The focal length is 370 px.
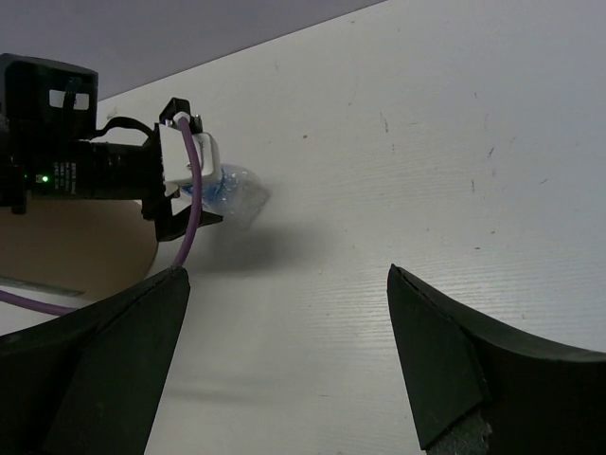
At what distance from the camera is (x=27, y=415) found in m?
0.064

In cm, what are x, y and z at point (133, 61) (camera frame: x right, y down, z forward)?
(-31.7, -32.0, 68.3)

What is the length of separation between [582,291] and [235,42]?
608mm

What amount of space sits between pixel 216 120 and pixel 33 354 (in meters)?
0.579

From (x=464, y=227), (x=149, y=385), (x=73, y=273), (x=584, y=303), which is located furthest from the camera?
(x=73, y=273)

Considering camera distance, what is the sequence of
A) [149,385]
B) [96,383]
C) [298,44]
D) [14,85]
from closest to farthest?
[96,383]
[149,385]
[14,85]
[298,44]

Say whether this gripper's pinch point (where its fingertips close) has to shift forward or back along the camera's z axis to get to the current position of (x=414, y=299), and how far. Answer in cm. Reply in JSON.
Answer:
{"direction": "back", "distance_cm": 3.6}

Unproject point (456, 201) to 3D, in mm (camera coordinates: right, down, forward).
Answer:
(161, -33, 387)

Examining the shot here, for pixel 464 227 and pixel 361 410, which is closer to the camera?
pixel 361 410

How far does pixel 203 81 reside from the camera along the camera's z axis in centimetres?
65.8

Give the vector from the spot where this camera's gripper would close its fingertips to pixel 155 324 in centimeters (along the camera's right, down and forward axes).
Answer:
(-4.0, 1.2, -3.3)

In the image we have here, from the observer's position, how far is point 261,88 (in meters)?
0.584

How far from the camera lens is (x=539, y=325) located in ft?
1.038

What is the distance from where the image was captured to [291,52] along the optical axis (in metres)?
0.587

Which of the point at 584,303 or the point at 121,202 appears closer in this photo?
the point at 584,303

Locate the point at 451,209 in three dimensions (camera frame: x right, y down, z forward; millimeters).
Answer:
(155, -25, 387)

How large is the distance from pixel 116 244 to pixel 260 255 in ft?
0.611

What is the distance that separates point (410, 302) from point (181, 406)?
1.324ft

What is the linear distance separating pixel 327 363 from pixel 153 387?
28.7 centimetres

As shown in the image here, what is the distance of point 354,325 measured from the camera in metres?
0.383

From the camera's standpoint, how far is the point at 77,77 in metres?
0.295

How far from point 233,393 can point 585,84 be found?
0.496 metres

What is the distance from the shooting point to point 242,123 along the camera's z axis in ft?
1.874

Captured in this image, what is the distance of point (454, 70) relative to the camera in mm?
448

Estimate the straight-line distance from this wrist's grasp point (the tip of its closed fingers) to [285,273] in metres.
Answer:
0.293

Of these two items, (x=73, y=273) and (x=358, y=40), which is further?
(x=358, y=40)

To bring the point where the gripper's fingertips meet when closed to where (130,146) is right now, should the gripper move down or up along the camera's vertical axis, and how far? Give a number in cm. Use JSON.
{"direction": "up", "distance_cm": 10.3}
